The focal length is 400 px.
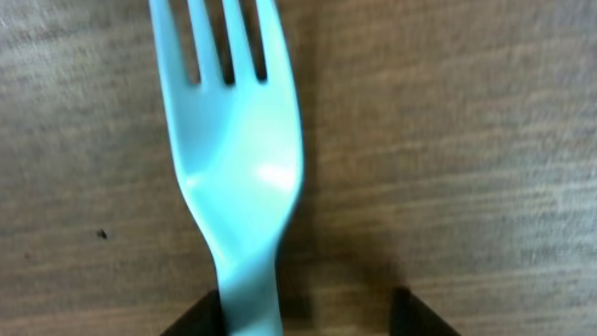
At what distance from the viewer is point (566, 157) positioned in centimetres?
7.7

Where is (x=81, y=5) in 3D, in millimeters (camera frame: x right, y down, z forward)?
(-41, -31, 76)

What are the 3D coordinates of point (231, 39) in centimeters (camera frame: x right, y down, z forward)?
(-1.2, -2.3, 7.2)

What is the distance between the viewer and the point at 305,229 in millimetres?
89

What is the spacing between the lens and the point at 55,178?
9.0cm

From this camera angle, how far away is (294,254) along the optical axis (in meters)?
0.09

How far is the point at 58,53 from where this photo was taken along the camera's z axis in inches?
3.13

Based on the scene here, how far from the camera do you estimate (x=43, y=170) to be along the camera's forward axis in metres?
0.09

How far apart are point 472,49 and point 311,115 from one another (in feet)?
0.11

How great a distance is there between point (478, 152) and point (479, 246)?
2.3 cm

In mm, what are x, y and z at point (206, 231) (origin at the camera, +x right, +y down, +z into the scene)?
(-19, 13, 85)

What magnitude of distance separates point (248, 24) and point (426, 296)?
0.238 feet

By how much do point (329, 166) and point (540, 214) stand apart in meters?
0.05

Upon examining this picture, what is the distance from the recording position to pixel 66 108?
84 millimetres

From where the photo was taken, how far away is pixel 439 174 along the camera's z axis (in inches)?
3.20

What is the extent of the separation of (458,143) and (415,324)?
0.04 meters

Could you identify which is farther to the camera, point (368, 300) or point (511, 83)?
point (368, 300)

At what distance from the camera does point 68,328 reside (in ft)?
0.35

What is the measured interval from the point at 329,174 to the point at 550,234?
2.01 inches

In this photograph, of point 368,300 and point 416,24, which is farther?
point 368,300
